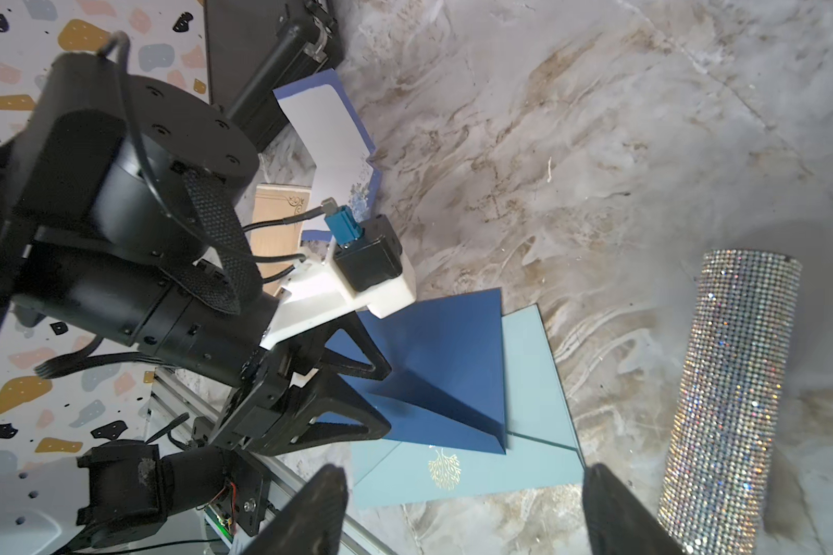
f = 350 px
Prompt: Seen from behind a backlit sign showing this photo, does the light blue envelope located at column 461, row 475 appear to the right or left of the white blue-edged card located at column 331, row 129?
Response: Left

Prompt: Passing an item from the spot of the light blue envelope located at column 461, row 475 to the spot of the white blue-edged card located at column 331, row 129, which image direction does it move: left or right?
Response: Left

